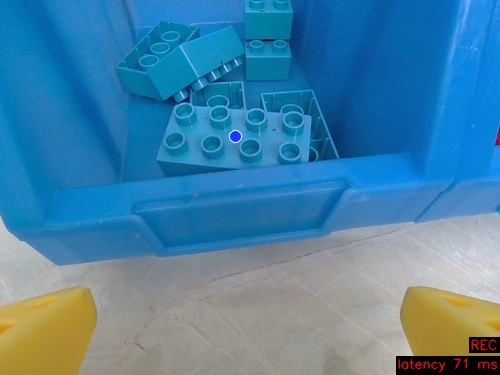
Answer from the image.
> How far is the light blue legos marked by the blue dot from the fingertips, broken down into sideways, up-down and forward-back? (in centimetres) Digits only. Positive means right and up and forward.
[-0.5, 3.5, 6.0]
